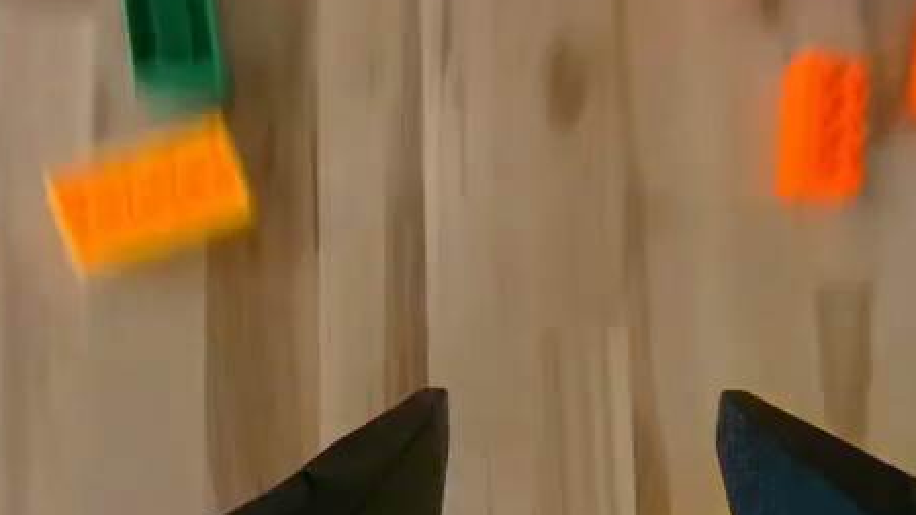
the studded orange-yellow block at (142, 203) side-to-side offset (inches; positive means right):
-6
the green block at (176, 58) side-to-side offset (inches; use signs: + is right):
-6
axial distance tip to the green block at (176, 58) (inches):
7
gripper advance to level with the studded orange-yellow block at (142, 203) (inches):
6
